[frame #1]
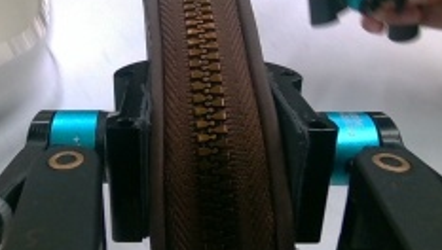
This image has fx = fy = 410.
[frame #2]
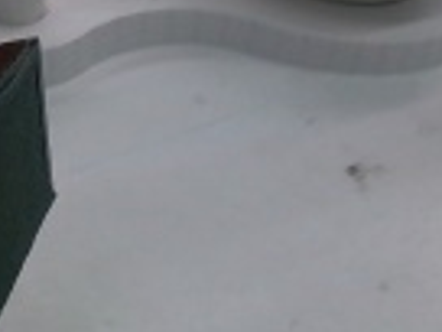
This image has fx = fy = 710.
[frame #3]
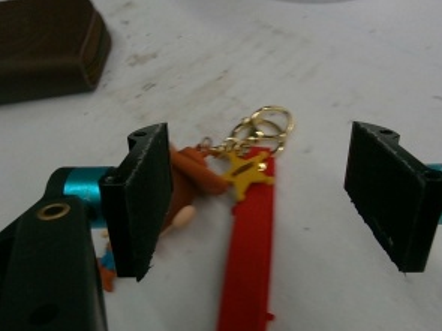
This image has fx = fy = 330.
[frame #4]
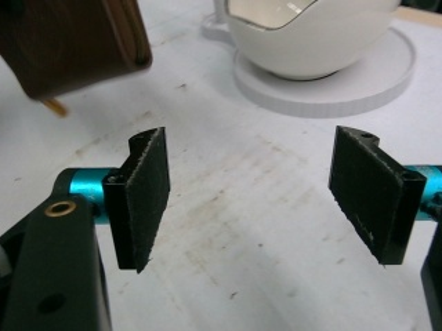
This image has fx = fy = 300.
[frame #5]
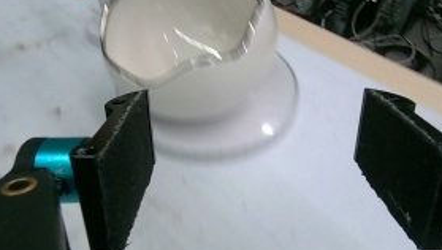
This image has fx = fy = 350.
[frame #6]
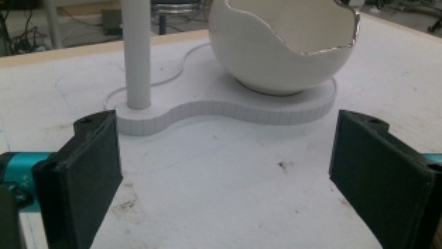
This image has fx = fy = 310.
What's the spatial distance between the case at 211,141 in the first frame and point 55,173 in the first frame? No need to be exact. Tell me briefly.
0.03 meters or so.
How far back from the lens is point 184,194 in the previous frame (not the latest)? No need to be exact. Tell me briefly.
0.25 meters or so.
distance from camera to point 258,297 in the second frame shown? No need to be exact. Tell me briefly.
Approximately 0.19 meters.
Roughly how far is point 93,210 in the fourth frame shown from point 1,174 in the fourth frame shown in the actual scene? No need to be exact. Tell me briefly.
Just about 0.23 meters.
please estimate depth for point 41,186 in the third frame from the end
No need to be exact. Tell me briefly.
About 0.24 meters.
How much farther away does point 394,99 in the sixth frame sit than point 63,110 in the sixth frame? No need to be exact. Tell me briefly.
Around 0.10 meters deeper.
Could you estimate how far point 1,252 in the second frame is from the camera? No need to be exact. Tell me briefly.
About 0.09 meters from the camera.
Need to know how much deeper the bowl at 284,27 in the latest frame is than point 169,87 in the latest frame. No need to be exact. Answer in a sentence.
The bowl at 284,27 in the latest frame sits 0.05 meters further back.
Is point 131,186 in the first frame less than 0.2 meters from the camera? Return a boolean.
true
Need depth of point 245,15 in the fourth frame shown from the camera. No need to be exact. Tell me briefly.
Looks like 0.27 meters.
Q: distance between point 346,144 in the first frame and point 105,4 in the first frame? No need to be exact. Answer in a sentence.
It's about 0.35 meters.
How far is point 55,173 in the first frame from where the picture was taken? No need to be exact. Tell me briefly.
Maybe 0.07 meters.
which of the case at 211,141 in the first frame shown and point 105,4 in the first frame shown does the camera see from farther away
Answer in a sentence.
It would be point 105,4 in the first frame shown.
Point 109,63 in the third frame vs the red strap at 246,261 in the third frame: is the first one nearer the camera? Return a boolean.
false
